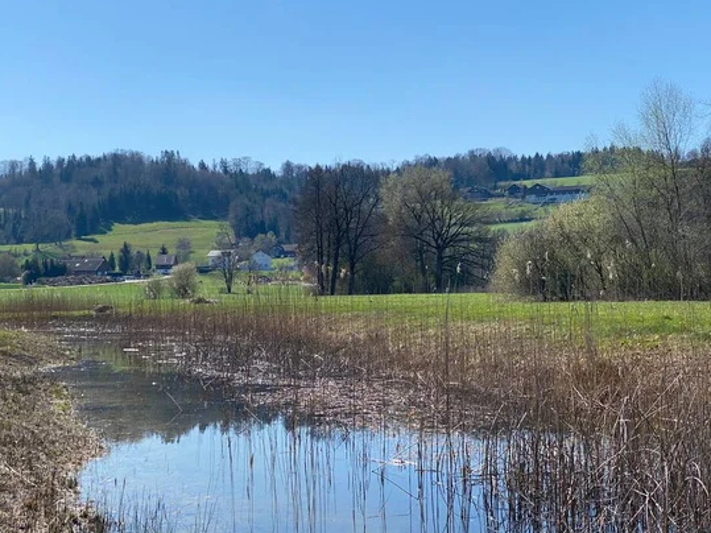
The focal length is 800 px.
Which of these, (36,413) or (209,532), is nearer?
(209,532)

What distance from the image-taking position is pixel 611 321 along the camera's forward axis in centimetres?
1511

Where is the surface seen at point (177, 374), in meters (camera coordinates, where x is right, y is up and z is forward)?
(-3.99, -2.41, 18.06)

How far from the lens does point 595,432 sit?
23.3 feet

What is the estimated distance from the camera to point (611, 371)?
31.1 ft

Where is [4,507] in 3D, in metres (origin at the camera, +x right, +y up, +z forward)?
(-3.05, -2.09, 7.02)

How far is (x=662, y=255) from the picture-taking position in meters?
25.7

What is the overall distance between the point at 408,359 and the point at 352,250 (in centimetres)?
3357

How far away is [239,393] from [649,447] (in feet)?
31.6

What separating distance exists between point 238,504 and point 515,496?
2774mm

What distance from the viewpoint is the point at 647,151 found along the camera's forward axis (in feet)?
106

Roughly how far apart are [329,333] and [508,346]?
32.2ft

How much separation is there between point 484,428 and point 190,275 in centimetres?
3404

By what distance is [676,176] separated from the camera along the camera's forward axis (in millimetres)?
31381

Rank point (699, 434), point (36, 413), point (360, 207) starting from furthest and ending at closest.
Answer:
1. point (360, 207)
2. point (36, 413)
3. point (699, 434)

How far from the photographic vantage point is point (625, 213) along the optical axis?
3061cm

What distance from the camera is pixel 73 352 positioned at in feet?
72.7

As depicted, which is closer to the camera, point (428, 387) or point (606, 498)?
point (606, 498)

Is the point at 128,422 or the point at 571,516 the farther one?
the point at 128,422

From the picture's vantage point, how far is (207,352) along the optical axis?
2029 centimetres

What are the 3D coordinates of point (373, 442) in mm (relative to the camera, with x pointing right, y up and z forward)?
(241, -2298, 10467)

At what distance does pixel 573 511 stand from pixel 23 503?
481 cm

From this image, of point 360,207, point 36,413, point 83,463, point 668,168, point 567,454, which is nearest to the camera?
point 567,454
